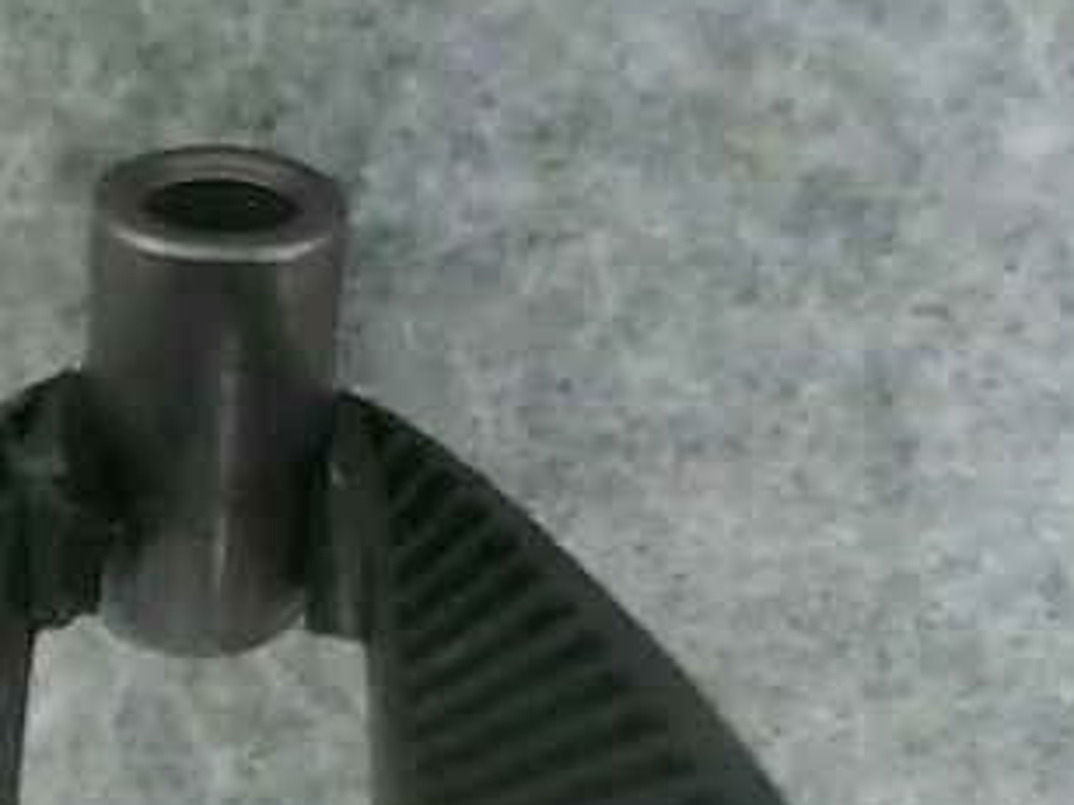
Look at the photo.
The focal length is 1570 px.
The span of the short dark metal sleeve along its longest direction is 41 mm.
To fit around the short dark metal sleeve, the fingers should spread 18 mm.
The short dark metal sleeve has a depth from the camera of 112 mm.
